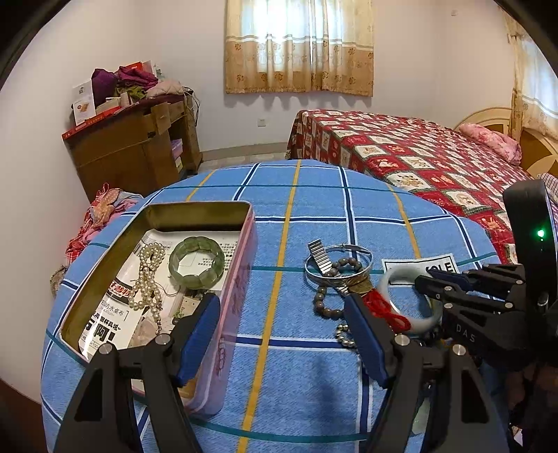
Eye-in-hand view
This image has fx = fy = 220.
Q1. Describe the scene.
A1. A bedroom has a table with a blue striped cloth in the foreground, holding an open container with jewellery inside and a pile of bracelets and beads beside it. Black gripper fingers reach in from the bottom and a black device stands at the right. Behind are a bed with a red and white patterned cover, a wooden piece of furniture piled with things, and a curtained window.

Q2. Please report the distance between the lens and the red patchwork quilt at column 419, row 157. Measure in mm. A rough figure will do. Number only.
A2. 479

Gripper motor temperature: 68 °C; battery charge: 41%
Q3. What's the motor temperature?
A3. 68 °C

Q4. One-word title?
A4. Jewellery

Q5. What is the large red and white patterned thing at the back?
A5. A bed cover

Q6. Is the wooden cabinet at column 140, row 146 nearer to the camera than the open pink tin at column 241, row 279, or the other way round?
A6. open pink tin

